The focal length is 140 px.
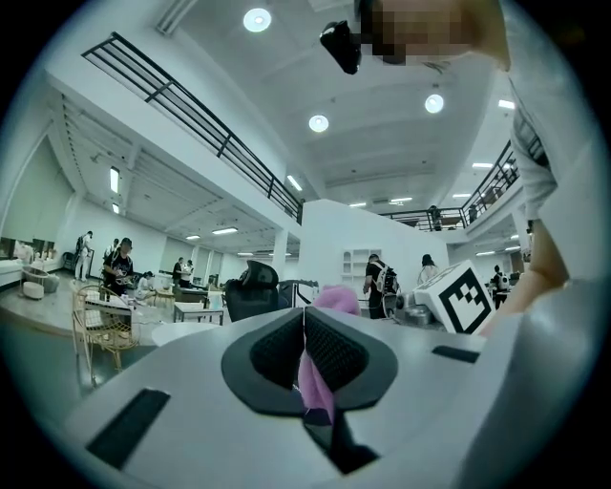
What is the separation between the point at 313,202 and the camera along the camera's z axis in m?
4.524

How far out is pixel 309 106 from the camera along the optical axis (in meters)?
3.289

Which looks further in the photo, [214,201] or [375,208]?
[375,208]

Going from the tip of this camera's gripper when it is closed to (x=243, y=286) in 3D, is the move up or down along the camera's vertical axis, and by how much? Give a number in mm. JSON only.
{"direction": "down", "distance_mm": 192}

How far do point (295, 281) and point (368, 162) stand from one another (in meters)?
5.507

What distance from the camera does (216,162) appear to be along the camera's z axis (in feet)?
6.124

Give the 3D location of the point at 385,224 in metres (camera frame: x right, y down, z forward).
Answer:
(2.090, -0.393, 3.393)

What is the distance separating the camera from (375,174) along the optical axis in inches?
227.04

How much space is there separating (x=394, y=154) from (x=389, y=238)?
12.504 ft

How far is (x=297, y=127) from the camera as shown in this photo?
4.019 metres

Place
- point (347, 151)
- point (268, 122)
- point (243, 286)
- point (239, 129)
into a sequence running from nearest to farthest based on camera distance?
point (243, 286) → point (239, 129) → point (268, 122) → point (347, 151)

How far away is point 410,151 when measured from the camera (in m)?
4.222

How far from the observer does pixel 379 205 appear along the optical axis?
767.1 cm

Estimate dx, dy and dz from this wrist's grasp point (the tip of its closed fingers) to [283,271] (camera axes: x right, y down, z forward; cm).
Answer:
(-51.2, 71.3, 330.1)

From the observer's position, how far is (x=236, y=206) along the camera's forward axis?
304.0 cm

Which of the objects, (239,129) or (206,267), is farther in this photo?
(206,267)

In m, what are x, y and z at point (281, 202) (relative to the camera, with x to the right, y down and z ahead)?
(-0.628, -1.033, 3.875)

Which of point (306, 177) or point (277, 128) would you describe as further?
point (306, 177)

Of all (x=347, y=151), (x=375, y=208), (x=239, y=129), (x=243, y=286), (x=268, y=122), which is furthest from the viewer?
(x=375, y=208)

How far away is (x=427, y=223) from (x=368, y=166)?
3292mm

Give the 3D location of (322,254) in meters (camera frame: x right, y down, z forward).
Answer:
(0.489, 0.383, 3.790)

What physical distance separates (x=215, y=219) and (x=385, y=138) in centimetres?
613.3

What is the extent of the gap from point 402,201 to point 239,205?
828.6 cm

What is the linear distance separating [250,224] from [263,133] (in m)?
2.628

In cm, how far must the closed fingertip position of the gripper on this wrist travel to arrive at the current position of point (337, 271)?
351.5

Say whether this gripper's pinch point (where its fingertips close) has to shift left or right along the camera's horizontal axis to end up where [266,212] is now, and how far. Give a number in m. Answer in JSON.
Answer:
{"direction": "left", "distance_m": 0.796}

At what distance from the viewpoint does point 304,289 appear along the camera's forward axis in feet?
8.567
